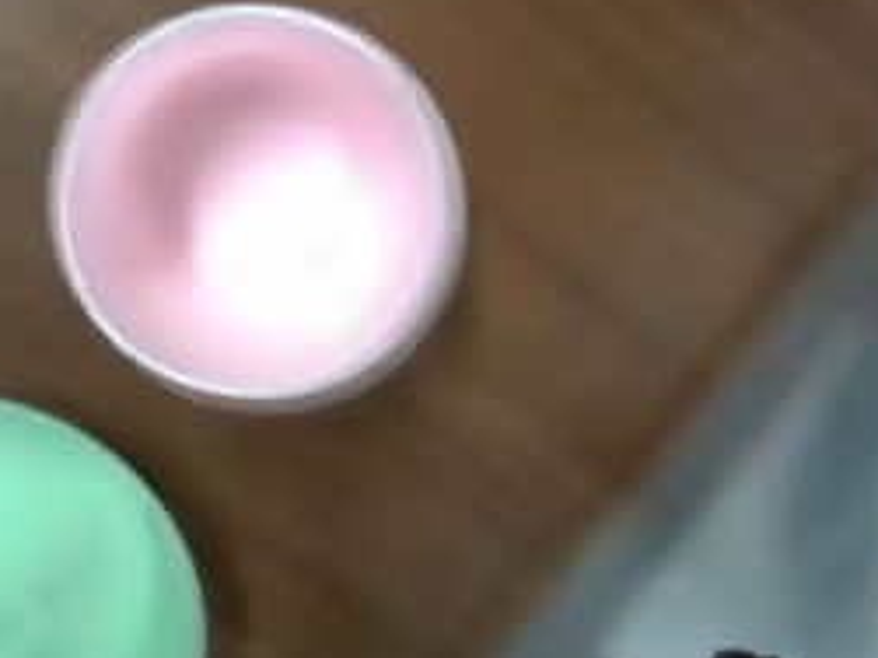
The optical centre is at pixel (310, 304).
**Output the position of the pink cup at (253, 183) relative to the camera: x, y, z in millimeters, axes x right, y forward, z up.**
-14, 297, 31

